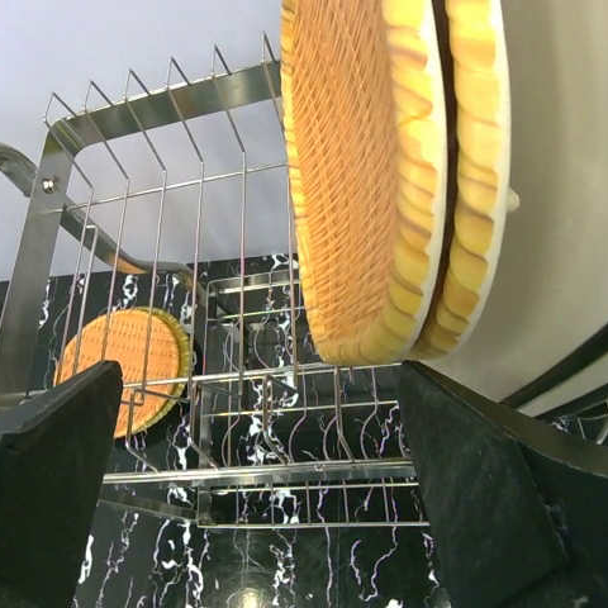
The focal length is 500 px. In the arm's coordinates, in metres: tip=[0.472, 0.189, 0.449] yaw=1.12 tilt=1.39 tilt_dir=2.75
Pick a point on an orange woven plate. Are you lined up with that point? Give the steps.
Orange woven plate: pixel (476, 19)
Spot straight below the gripper: (391, 524)
Error right in the picture ≈ 0.068 m
Error up in the picture ≈ 0.040 m
Picture right, in the arm's axes = (cos(yaw), sin(yaw)) = (cos(1.12), sin(1.12)) = (0.436, 0.900)
Picture up, in the arm's axes = (-sin(yaw), cos(yaw)) = (-0.900, 0.436)
Move = error right * picture right + error up * picture up = 0.068 * (0.436, 0.900) + 0.040 * (-0.900, 0.436) = (-0.006, 0.079) m
New position = tip + move = (0.472, 0.189) + (-0.006, 0.079) = (0.466, 0.268) m
Length of the move = sqrt((-0.006)^2 + 0.079^2) = 0.079 m
Lined up (within 0.02 m)? 0.079 >= 0.02, so no
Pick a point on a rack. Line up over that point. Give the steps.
Rack: pixel (293, 436)
Spot straight below the gripper: (391, 524)
Error right in the picture ≈ -0.099 m
Error up in the picture ≈ 0.099 m
Picture right, in the arm's axes = (cos(yaw), sin(yaw)) = (cos(1.12), sin(1.12)) = (0.436, 0.900)
Picture up, in the arm's axes = (-sin(yaw), cos(yaw)) = (-0.900, 0.436)
Move = error right * picture right + error up * picture up = -0.099 * (0.436, 0.900) + 0.099 * (-0.900, 0.436) = (-0.132, -0.046) m
New position = tip + move = (0.472, 0.189) + (-0.132, -0.046) = (0.340, 0.143) m
Length of the move = sqrt((-0.132)^2 + (-0.046)^2) = 0.140 m
Lined up already (within 0.02 m)? 0.140 >= 0.02, so no
